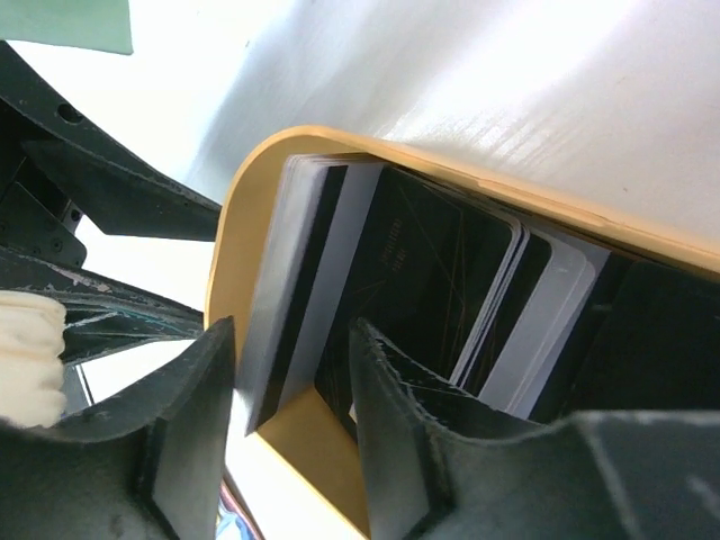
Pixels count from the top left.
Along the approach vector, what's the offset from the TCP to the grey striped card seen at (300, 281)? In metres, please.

0.013

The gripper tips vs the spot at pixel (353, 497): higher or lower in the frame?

higher

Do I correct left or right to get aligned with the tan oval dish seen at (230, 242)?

left

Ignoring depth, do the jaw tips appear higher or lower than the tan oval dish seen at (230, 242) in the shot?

lower

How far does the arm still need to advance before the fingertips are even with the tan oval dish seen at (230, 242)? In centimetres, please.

3.3

